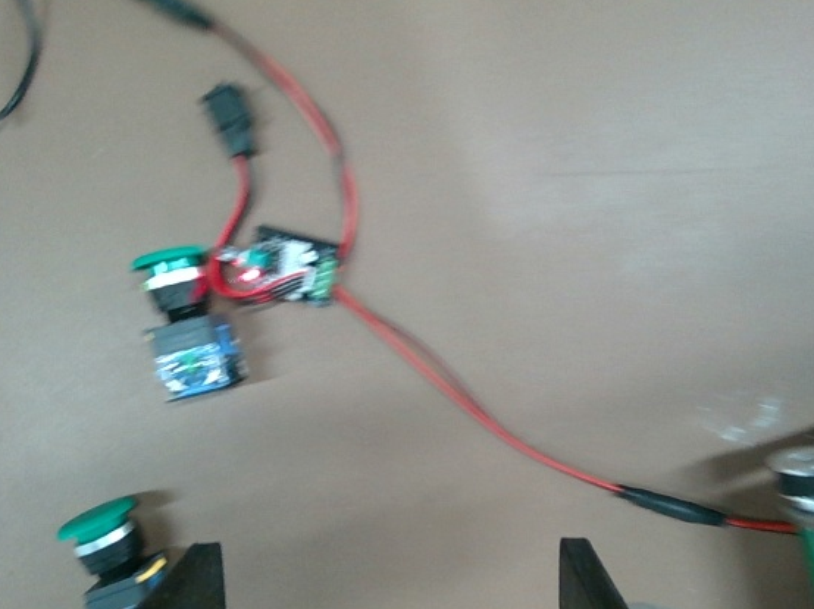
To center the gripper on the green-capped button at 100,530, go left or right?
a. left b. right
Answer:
a
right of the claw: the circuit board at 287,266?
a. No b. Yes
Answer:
a
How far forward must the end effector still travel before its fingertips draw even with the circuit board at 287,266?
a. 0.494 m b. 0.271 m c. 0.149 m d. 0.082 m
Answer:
c
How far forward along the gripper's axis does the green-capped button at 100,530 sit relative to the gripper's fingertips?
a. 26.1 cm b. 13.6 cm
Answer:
b
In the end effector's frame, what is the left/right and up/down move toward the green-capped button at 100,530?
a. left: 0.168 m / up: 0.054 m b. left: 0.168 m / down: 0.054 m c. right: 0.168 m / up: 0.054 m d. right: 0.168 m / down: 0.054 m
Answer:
b
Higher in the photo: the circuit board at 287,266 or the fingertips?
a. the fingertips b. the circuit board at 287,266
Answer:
b
